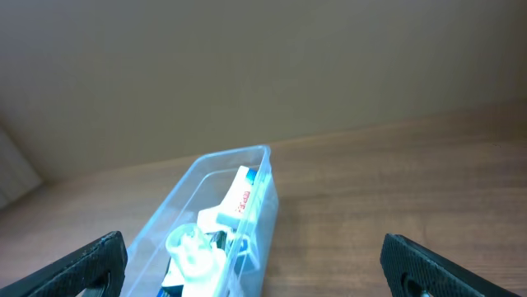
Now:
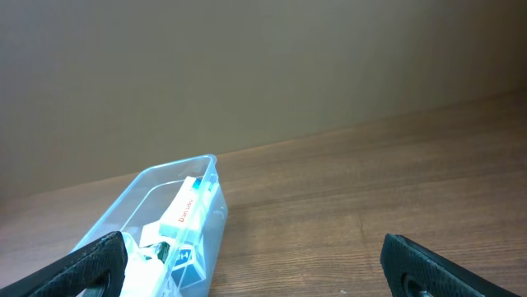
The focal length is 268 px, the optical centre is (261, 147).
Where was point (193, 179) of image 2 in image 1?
[247, 169]
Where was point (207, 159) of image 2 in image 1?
[261, 150]
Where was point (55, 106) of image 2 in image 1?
[118, 92]
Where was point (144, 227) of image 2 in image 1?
[199, 212]
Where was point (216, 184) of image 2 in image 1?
[268, 175]
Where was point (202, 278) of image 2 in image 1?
[257, 267]
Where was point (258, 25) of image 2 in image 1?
[315, 11]
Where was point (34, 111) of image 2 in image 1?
[100, 97]
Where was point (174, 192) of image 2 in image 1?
[230, 181]
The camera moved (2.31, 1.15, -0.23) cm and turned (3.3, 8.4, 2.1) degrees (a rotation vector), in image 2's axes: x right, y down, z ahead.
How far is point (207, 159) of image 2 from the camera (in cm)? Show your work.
In image 1: (261, 150)
Lens distortion: small
With the camera's turn undone = (261, 150) rotated by (-3.3, -8.4, -2.1) degrees = (222, 166)
Parallax in x = 222 − 207 = 15 px
Pixels from centre = 222 − 261 = -39 px
Depth = (focal length × move right − pixels from centre × move ahead) ÷ parallax = (268 × 2.31 − (-39) × (-0.23)) ÷ 15 = (619.08 − 8.97) ÷ 15 = 610.11 ÷ 15 = 40.7 cm
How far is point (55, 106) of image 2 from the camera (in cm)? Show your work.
In image 1: (118, 92)
Lens distortion: small
With the camera's turn undone = (118, 92) rotated by (-3.3, -8.4, -2.1) degrees = (63, 110)
Parallax in x = 63 − 55 = 8 px, too small to triangulate
Depth by eye ≈ 62.8 cm
